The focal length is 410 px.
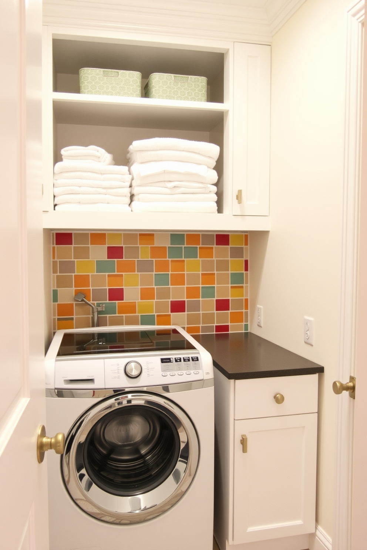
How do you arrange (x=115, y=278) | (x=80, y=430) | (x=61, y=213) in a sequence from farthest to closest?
(x=115, y=278) → (x=61, y=213) → (x=80, y=430)

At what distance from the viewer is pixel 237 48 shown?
1.99 metres

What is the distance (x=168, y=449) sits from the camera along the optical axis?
5.67ft

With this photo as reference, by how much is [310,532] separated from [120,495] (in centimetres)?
82

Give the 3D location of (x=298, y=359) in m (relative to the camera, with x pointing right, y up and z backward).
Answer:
(0.50, -0.37, -1.79)

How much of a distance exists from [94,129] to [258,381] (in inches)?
63.4

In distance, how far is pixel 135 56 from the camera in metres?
2.09

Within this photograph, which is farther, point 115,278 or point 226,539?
point 115,278

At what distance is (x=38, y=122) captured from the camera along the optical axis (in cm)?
81

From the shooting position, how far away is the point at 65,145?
2258 millimetres

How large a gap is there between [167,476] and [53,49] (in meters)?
2.04

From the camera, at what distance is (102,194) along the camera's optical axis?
6.21 feet

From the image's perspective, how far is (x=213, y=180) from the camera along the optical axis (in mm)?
2012

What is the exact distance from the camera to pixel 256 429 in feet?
5.52

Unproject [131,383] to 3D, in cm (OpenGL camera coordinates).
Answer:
(-20, -42, -160)

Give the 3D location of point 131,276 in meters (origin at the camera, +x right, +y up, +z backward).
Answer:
(-0.29, -0.01, -2.30)

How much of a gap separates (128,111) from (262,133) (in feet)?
2.24

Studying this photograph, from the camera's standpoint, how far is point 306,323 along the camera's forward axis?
5.81ft

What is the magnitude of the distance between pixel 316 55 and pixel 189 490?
1848mm

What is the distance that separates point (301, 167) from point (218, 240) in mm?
729

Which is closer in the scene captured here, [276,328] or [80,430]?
[80,430]

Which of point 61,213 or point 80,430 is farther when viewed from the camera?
point 61,213

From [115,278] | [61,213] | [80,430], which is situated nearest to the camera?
[80,430]
